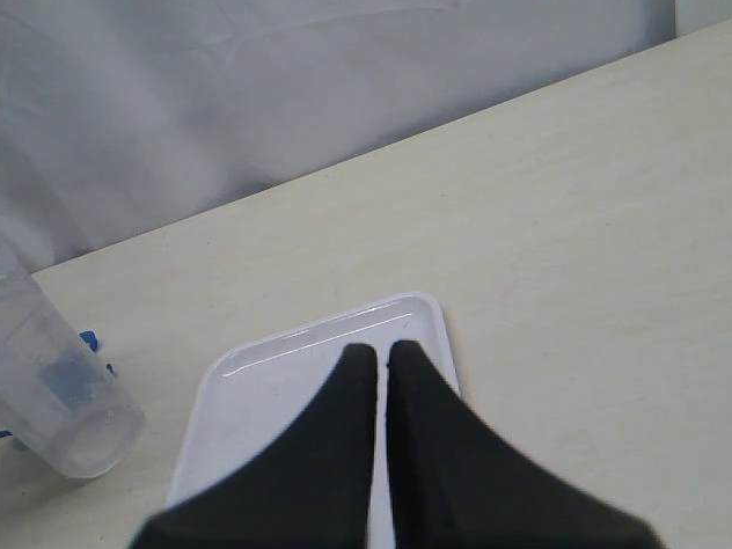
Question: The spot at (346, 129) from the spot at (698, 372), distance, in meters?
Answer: approx. 0.49 meters

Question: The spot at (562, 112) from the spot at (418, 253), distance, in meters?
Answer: approx. 0.25 meters

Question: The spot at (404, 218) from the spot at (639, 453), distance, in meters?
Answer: approx. 0.31 meters

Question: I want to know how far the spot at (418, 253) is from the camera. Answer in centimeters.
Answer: approx. 49 centimeters

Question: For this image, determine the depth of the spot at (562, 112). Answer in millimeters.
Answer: approx. 603 millimeters

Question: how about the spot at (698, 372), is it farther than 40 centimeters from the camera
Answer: nope

